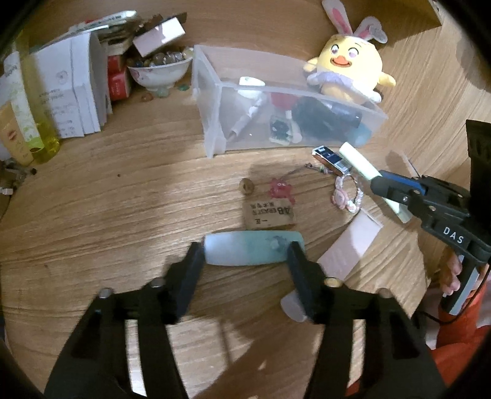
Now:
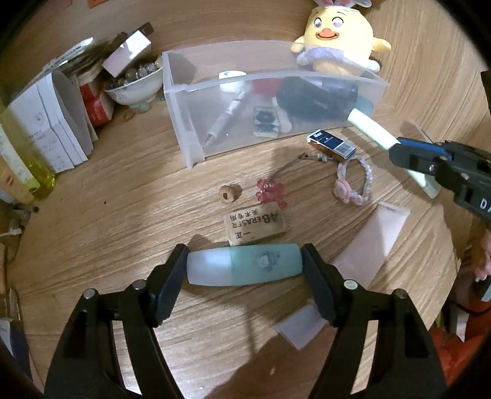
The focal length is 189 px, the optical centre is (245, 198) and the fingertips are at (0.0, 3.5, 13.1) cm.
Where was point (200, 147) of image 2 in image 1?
[224, 140]
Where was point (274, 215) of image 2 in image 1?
[286, 208]
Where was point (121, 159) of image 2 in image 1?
[138, 137]
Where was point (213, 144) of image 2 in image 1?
[234, 140]
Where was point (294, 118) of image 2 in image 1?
[304, 132]
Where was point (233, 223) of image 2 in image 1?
[253, 210]
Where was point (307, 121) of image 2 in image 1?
[314, 136]
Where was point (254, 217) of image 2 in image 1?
[271, 208]
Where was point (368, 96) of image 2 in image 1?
[368, 124]
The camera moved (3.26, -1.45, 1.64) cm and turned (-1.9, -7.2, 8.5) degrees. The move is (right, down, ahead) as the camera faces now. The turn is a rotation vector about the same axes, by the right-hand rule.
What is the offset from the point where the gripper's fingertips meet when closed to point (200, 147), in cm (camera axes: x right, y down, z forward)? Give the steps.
Same point in image 1: (224, 140)
Lens distortion: small
With the camera's turn undone = (224, 140) rotated by (1.9, 7.2, -8.5) degrees = (239, 136)
Disparity in x = 239 − 200 = 39 px
Pixels from centre = 239 − 245 = -6 px
Depth = (focal length × move right − pixels from centre × move ahead) / disparity = (189 × 3.26 − (-6) × 1.64) / 39 = (616.14 − (-9.84)) / 39 = 625.98 / 39 = 16.1 cm
Right of the camera ≈ -4.0 cm
Down from the camera ≈ -4.6 cm
Offset = (right, down, depth) − fingertips = (-4.0, -4.6, 16.1) − (0.0, 3.5, 13.1) = (-4.0, -8.1, 3.0) cm
Is that point where the fingertips would close? no
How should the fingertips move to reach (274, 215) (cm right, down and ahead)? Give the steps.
Same point in image 1: (286, 208)
Lens distortion: small
With the camera's turn undone = (286, 208) rotated by (1.9, 7.2, -8.5) degrees = (312, 194)
Disparity in x = 312 − 274 = 38 px
Pixels from centre = 312 − 245 = 67 px
Depth = (focal length × move right − pixels from centre × move ahead) / disparity = (189 × 3.26 − 67 × 1.64) / 38 = (616.14 − 109.88) / 38 = 506.26 / 38 = 13.3 cm
Right of the camera = (x − centre x) × depth / focal length = (274 − 245) × 13.3 / 189 = 2.0 cm
Down from the camera = (y − centre y) × depth / focal length = (215 − 198) × 13.3 / 189 = 1.2 cm
Offset = (right, down, depth) − fingertips = (2.0, 1.2, 13.3) − (0.0, 3.5, 13.1) = (2.0, -2.3, 0.2) cm
Is that point where the fingertips would close? no
